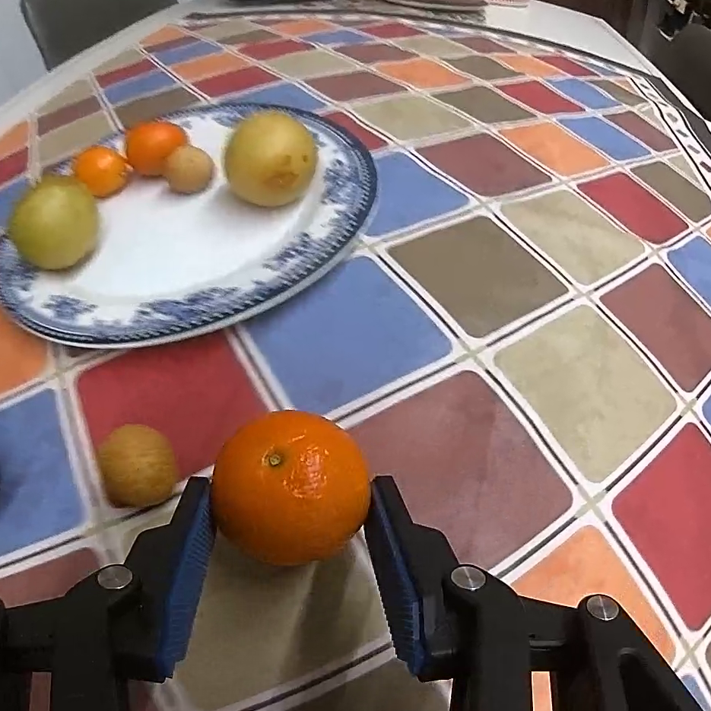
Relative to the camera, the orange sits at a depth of 99 mm.
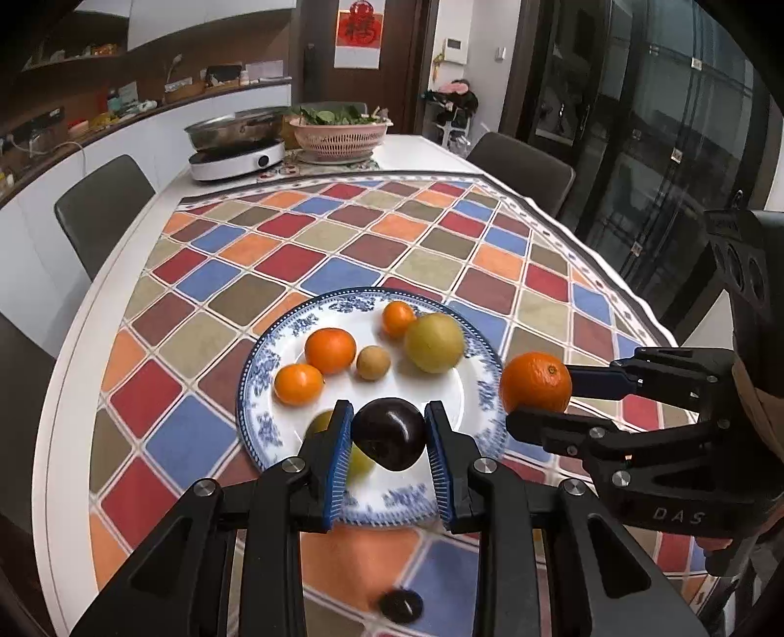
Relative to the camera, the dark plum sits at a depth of 107 mm.
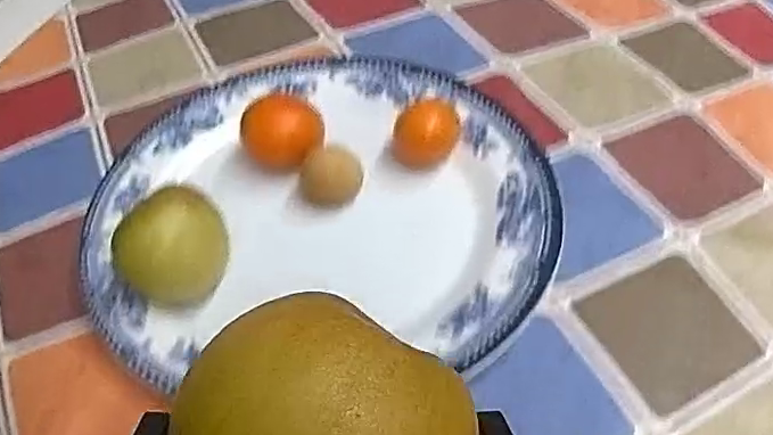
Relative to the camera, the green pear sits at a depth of 269 mm.
